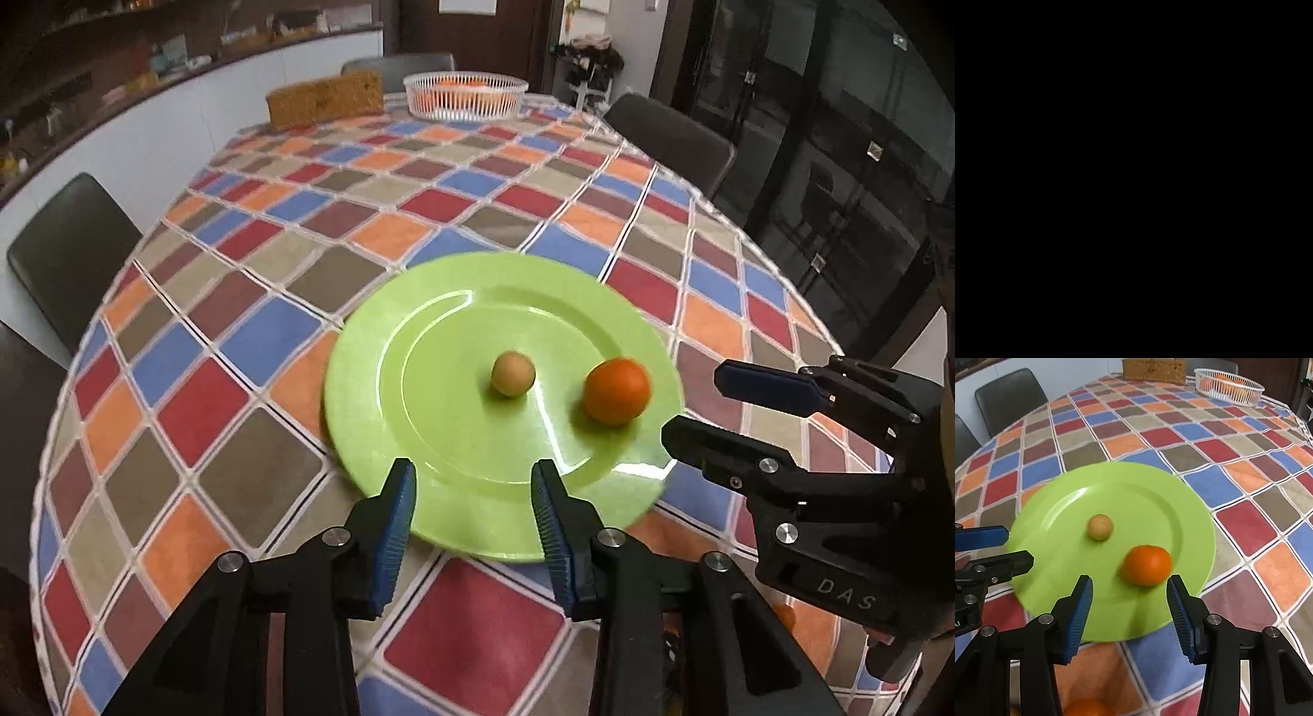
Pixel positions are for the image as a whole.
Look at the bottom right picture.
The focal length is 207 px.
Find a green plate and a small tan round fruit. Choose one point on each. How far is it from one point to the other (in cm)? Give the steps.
Green plate: pixel (1060, 579), depth ≈ 18.8 cm
Small tan round fruit: pixel (1100, 527), depth ≈ 20.6 cm
Offset in the image plane ≈ 6.3 cm
Depth offset = 20.6 − 18.8 = 1.8 cm
Total distance = √(offset in the image plane² + depth offset²) = √(6.3² + 1.8²) = 6.6 cm
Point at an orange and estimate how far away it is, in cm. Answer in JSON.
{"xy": [1148, 565], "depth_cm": 16.0}
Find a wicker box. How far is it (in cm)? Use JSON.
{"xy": [1154, 369], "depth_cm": 63.4}
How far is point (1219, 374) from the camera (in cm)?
60.9
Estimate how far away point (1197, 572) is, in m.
0.173
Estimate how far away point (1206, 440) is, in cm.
35.1
